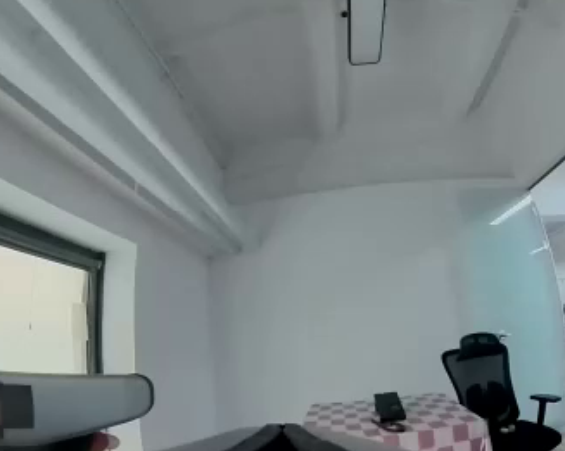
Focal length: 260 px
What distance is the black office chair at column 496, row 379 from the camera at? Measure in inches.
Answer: That's 51.0 in.
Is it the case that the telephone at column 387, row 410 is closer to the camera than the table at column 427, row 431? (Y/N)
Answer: N
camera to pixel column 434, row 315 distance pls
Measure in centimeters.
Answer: 191.1 cm.
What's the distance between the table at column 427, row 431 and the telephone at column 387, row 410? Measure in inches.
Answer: Around 9.1 in, point to point.
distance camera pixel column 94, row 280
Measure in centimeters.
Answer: Roughly 140.1 cm.
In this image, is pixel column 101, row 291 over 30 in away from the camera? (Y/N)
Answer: Y
